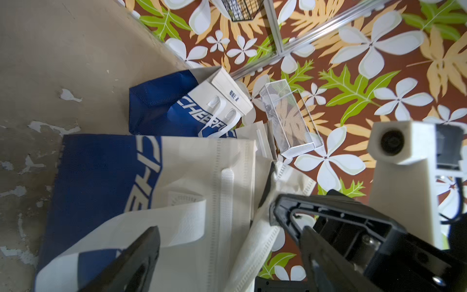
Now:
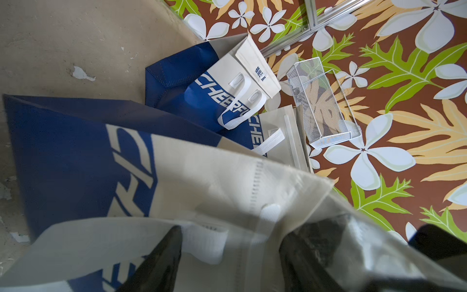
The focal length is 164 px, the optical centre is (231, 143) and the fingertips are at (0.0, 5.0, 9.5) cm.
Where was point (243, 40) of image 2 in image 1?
[217, 71]
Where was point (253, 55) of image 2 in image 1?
[226, 81]
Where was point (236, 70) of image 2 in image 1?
[213, 93]
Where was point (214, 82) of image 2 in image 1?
[194, 103]
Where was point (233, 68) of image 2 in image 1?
[210, 92]
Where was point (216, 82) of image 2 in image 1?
[195, 102]
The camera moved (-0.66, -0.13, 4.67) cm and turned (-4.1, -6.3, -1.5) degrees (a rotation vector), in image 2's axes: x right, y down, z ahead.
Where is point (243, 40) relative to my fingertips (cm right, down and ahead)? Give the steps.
In image 1: (217, 71)
Lens distortion: small, but non-square pixels can throw off triangulation
Depth ≈ 24.4 cm
Right of the camera ≈ 1.7 cm
Down from the camera ≈ -14.3 cm
Offset = (right, down, depth) − fingertips = (1.7, -14.3, 24.4) − (0.0, 5.0, 9.5) = (1.7, -19.3, 14.9) cm
Is that point where the fingertips would close? no
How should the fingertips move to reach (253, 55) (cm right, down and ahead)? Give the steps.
In image 1: (226, 81)
Lens distortion: small
With the camera's turn undone = (226, 81) rotated by (4.1, 6.3, 1.5) degrees = (246, 67)
Parallax in y = 67 − 55 = 12 px
Pixels from centre = 67 − 143 = -76 px
Depth = (focal length × move down − pixels from centre × move ahead) ÷ parallax = (164 × (-0.13) − (-76) × 4.67) ÷ 12 = (-21.32 − (-354.92)) ÷ 12 = 333.6 ÷ 12 = 27.8 cm
Right of the camera ≈ 3.6 cm
Down from the camera ≈ -14.0 cm
Offset = (right, down, depth) − fingertips = (3.6, -14.0, 27.8) − (0.0, 5.0, 9.5) = (3.6, -19.0, 18.3) cm
Is that point where the fingertips would close? no
